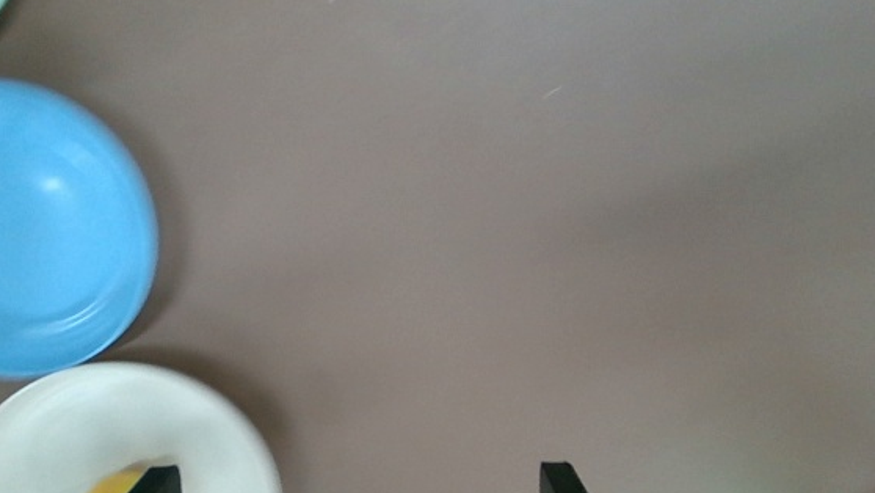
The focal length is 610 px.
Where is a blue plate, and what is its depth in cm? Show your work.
Position in the image: (27, 228)
Edges: (26, 83), (26, 376)
Size in the image = 376 - 83 = 293 px
True size: about 19.4 cm
Distance = focal length * true size / size in the image = 610 * 19.4 / 293 = 40.4 cm
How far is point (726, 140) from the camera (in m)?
0.43
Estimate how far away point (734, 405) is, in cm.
48.1
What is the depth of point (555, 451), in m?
0.48
